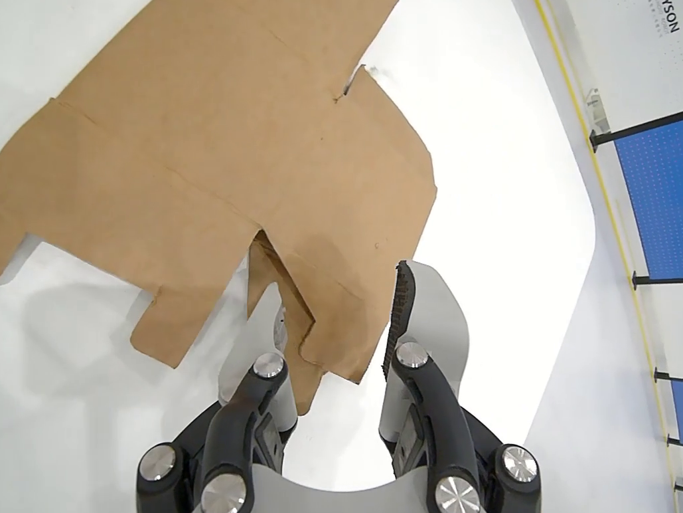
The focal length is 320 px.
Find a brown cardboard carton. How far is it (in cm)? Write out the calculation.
Pixel: (219, 122)
Edge pixels: (81, 71), (423, 224)
Size in pixels = sqrt((423 - 81)^2 + (224 - 71)^2) = 375 px
Actual size: about 17.1 cm
Depth = focal length * actual size / size in pixels = 320 * 17.1 / 375 = 14.6 cm
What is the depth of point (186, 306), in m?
0.127
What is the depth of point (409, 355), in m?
0.088
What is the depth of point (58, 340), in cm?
10.5
